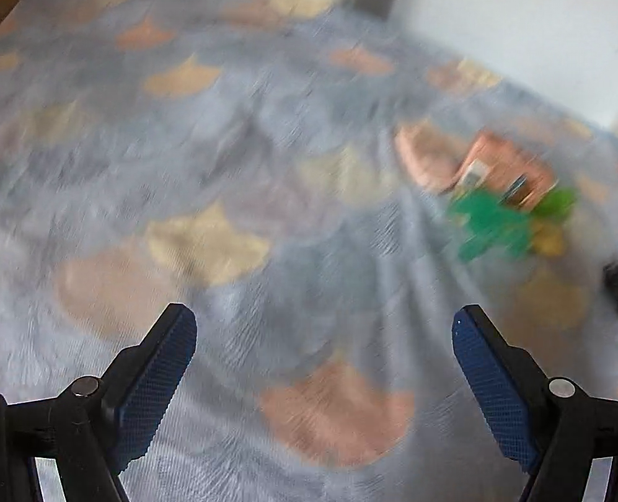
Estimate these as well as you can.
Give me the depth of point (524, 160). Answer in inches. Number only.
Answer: 7.8
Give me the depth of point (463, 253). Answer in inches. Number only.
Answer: 7.6
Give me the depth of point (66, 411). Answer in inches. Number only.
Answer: 2.5
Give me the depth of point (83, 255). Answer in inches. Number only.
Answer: 5.8
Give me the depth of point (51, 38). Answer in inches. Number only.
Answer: 10.0
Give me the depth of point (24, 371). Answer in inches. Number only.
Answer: 4.3
